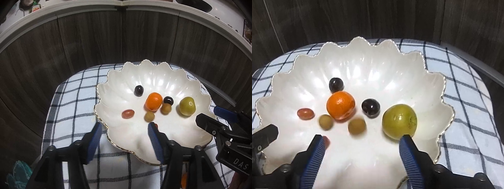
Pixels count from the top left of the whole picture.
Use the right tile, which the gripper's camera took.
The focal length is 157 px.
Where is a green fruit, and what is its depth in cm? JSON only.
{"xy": [399, 121], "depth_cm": 18.7}
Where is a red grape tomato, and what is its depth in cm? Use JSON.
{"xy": [305, 114], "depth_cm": 24.7}
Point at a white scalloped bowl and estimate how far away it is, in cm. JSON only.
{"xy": [360, 62], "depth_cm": 30.0}
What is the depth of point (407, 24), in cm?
56.4
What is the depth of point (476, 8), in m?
0.309
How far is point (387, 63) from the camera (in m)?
0.280
